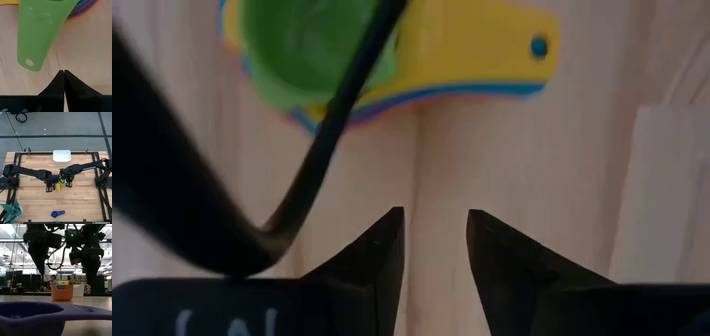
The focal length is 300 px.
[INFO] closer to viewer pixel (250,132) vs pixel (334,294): Pixel (334,294).
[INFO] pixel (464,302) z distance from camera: 210 mm.
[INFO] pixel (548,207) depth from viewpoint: 198 mm.
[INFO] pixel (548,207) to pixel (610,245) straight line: 52 mm.
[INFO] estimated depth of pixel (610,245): 203 mm.
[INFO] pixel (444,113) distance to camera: 187 mm.
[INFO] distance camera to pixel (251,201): 196 mm.
